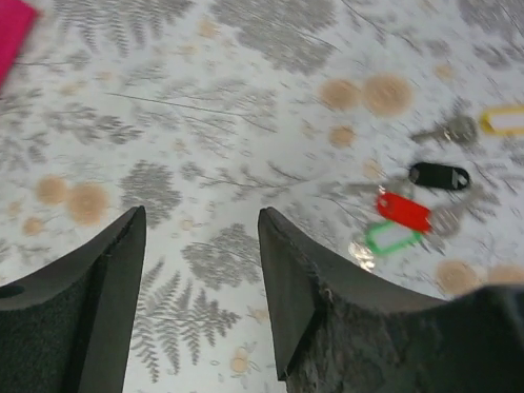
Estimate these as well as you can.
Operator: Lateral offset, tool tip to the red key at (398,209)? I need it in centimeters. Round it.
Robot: right 16
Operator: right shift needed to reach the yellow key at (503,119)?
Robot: yes
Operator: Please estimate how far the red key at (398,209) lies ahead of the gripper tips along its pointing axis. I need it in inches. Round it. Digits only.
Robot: 4
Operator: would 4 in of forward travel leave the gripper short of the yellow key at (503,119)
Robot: yes
